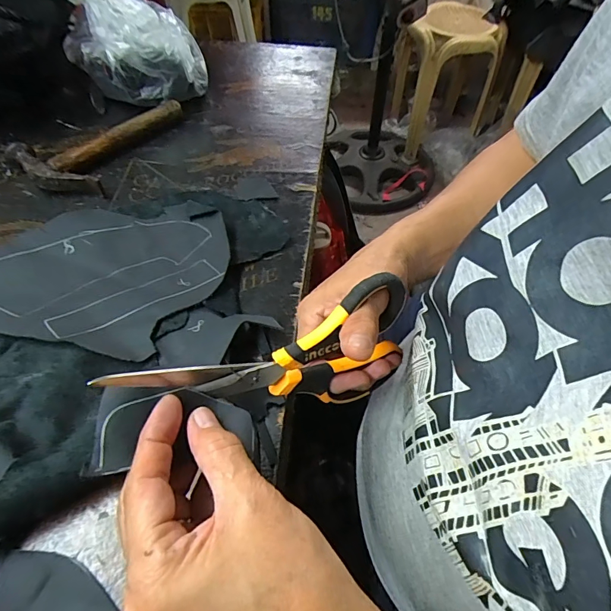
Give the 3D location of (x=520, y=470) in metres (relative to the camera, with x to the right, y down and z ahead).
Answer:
(0.088, 0.067, 0.169)

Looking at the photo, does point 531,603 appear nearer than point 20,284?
Yes

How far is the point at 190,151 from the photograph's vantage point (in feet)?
1.59

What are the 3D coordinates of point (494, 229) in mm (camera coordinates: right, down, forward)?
(102, -41, 225)

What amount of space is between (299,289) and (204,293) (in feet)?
0.27

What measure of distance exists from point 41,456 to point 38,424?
22 mm

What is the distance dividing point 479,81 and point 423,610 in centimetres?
196.8

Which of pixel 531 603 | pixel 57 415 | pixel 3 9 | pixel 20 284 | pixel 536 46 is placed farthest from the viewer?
pixel 536 46

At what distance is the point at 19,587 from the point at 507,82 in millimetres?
1887

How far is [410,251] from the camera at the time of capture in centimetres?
30.2

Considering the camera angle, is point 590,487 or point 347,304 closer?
point 590,487

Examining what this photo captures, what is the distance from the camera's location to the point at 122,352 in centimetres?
29.1

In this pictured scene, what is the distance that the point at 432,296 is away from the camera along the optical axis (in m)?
0.26

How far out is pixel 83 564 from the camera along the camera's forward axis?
0.23 meters

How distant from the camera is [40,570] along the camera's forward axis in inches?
8.84

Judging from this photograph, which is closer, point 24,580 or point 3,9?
point 24,580

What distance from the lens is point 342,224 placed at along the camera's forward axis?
81.9 centimetres

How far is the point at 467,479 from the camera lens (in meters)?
0.20

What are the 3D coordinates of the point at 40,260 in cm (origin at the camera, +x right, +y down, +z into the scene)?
(-22.4, -3.8, 35.1)

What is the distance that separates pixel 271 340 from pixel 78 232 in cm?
19.9

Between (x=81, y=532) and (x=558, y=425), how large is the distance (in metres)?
0.25

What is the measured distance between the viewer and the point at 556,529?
6.07 inches

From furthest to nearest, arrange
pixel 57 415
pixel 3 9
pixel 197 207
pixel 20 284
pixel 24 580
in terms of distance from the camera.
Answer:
pixel 3 9 > pixel 197 207 > pixel 20 284 > pixel 57 415 > pixel 24 580
